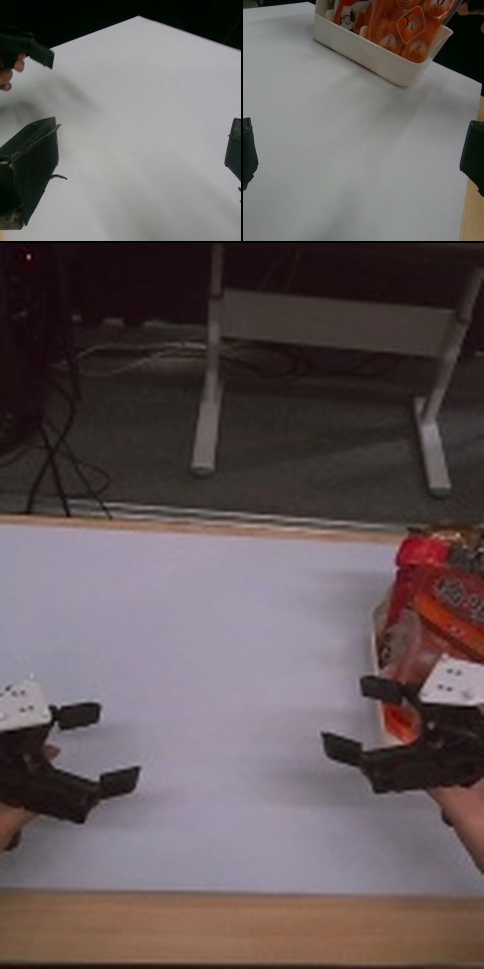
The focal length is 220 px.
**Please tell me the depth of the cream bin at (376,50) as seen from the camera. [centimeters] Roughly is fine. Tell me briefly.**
Somewhere near 36 cm.

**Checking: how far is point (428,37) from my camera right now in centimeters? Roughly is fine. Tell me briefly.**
Somewhere near 34 cm.

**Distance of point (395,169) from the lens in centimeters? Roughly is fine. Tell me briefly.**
I'd estimate 24 cm.

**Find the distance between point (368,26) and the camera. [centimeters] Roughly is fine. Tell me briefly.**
37 cm.

